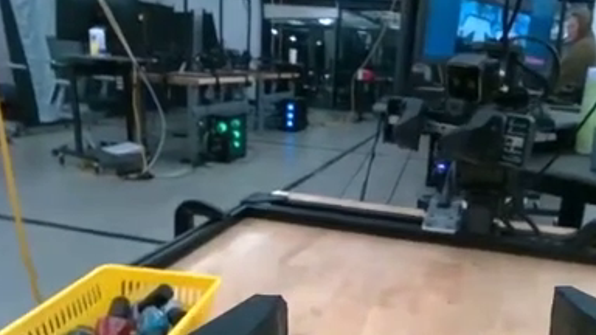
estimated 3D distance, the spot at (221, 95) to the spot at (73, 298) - 17.1 ft
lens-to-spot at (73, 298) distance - 1.4 ft
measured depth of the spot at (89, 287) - 1.5 ft
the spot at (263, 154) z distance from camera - 17.4 ft
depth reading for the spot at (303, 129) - 20.1 ft
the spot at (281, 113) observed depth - 19.6 ft
